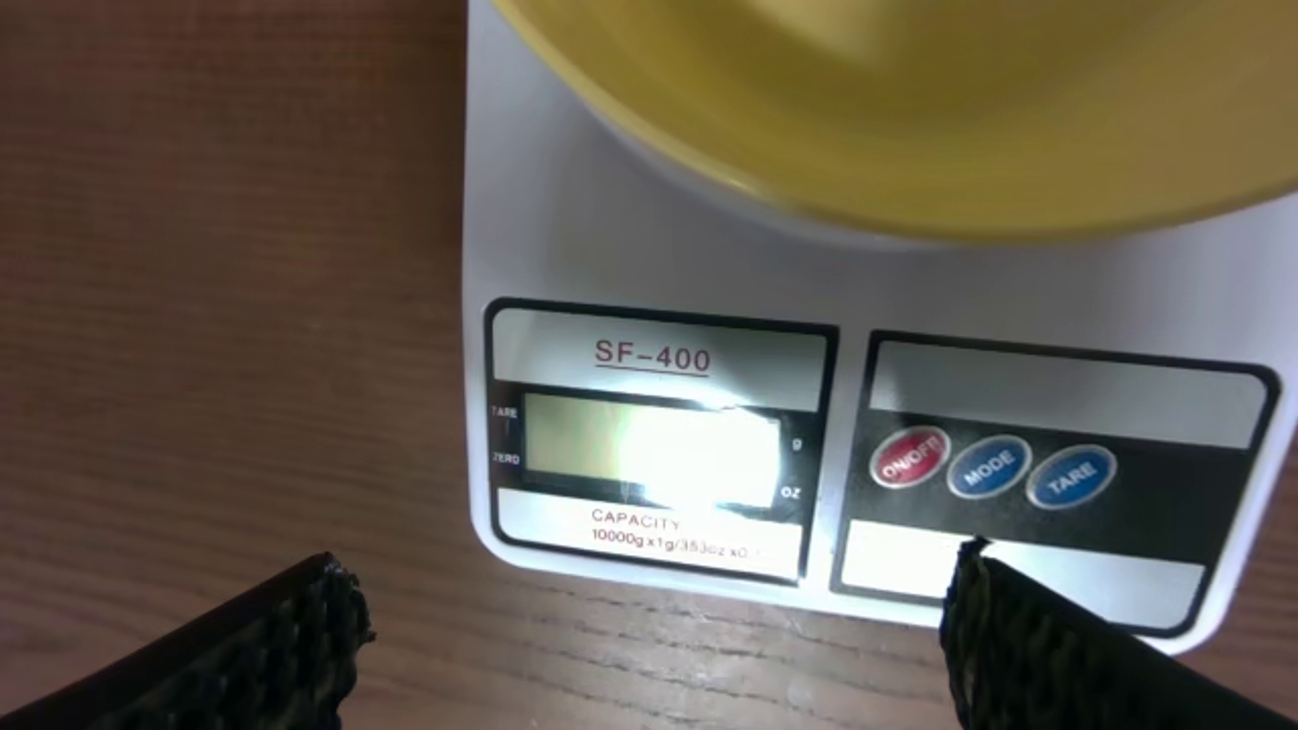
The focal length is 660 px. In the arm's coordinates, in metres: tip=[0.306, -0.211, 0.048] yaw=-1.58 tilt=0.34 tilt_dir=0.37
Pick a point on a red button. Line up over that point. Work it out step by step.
Red button: at (913, 453)
Spot straight below the gripper: (674, 502)
Gap right in the image ≈ 0.045 m
Gap up in the image ≈ 0.013 m
Image right, in the arm's axes = (cos(yaw), sin(yaw)) = (cos(-1.58), sin(-1.58)) = (-0.009, -1.000)
Image up, in the arm's axes = (-sin(yaw), cos(yaw)) = (1.000, -0.009)
Move = gap right * image right + gap up * image up = 0.045 * (-0.009, -1.000) + 0.013 * (1.000, -0.009) = (0.013, -0.045) m
New position = tip + move = (0.306, -0.211) + (0.013, -0.045) = (0.319, -0.256) m
Length of the move = sqrt(0.013^2 + (-0.045)^2) = 0.047 m
Lined up already (within 0.02 m)? 0.047 >= 0.02, so no
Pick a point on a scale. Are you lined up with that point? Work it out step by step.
Scale: at (777, 406)
Spot straight below the gripper: (674, 502)
Gap right in the image ≈ 0.019 m
Gap up in the image ≈ 0.021 m
Image right, in the arm's axes = (cos(yaw), sin(yaw)) = (cos(-1.58), sin(-1.58)) = (-0.009, -1.000)
Image up, in the arm's axes = (-sin(yaw), cos(yaw)) = (1.000, -0.009)
Move = gap right * image right + gap up * image up = 0.019 * (-0.009, -1.000) + 0.021 * (1.000, -0.009) = (0.021, -0.019) m
New position = tip + move = (0.306, -0.211) + (0.021, -0.019) = (0.327, -0.230) m
Length of the move = sqrt(0.021^2 + (-0.019)^2) = 0.028 m
Lined up (within 0.02 m)? 0.028 >= 0.02, so no
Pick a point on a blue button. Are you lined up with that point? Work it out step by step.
Blue button: at (988, 467)
Spot straight below the gripper: (674, 502)
Gap right in the image ≈ 0.059 m
Gap up in the image ≈ 0.012 m
Image right, in the arm's axes = (cos(yaw), sin(yaw)) = (cos(-1.58), sin(-1.58)) = (-0.009, -1.000)
Image up, in the arm's axes = (-sin(yaw), cos(yaw)) = (1.000, -0.009)
Move = gap right * image right + gap up * image up = 0.059 * (-0.009, -1.000) + 0.012 * (1.000, -0.009) = (0.011, -0.059) m
New position = tip + move = (0.306, -0.211) + (0.011, -0.059) = (0.317, -0.270) m
Length of the move = sqrt(0.011^2 + (-0.059)^2) = 0.060 m
Lined up (within 0.02 m)? 0.060 >= 0.02, so no
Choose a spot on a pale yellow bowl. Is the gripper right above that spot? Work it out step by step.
Pale yellow bowl: at (994, 120)
Spot straight below the gripper: (674, 502)
Gap right in the image ≈ 0.045 m
Gap up in the image ≈ 0.067 m
Image right, in the arm's axes = (cos(yaw), sin(yaw)) = (cos(-1.58), sin(-1.58)) = (-0.009, -1.000)
Image up, in the arm's axes = (-sin(yaw), cos(yaw)) = (1.000, -0.009)
Move = gap right * image right + gap up * image up = 0.045 * (-0.009, -1.000) + 0.067 * (1.000, -0.009) = (0.067, -0.046) m
New position = tip + move = (0.306, -0.211) + (0.067, -0.046) = (0.373, -0.257) m
Length of the move = sqrt(0.067^2 + (-0.046)^2) = 0.081 m
Lined up (within 0.02 m)? 0.081 >= 0.02, so no
